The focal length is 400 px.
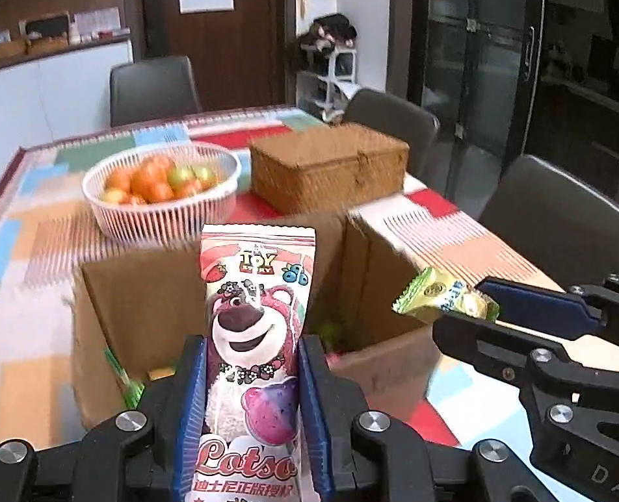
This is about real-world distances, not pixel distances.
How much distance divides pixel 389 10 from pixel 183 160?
1.60m

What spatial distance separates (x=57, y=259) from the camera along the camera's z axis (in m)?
0.50

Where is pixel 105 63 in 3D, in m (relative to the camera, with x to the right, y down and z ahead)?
(-0.920, -0.881, 1.537)

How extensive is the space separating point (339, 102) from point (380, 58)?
0.35 meters

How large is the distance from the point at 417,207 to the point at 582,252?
315mm

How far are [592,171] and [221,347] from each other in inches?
135.48

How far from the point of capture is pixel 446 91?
5.700 feet

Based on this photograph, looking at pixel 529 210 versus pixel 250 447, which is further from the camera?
pixel 529 210

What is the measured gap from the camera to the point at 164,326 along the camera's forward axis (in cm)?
31.9

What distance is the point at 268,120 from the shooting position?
3.544 ft

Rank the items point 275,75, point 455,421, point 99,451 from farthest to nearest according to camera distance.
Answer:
1. point 275,75
2. point 455,421
3. point 99,451

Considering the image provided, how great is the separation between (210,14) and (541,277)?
89.07 inches

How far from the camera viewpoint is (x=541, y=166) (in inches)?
25.55

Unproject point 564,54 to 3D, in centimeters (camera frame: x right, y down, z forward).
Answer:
(224.3, -162.7, 260.4)

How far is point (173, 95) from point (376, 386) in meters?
1.60

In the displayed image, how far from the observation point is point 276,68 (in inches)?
91.88

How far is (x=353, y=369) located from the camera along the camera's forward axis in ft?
0.69

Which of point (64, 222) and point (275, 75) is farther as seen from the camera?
point (275, 75)

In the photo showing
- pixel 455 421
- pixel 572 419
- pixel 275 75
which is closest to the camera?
pixel 572 419

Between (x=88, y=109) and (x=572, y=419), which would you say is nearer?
(x=572, y=419)

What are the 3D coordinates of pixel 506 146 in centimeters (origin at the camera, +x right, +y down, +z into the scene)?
(82.2, -41.8, 146.5)

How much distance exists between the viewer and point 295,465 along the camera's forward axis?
0.10 m

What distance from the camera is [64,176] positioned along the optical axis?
743mm
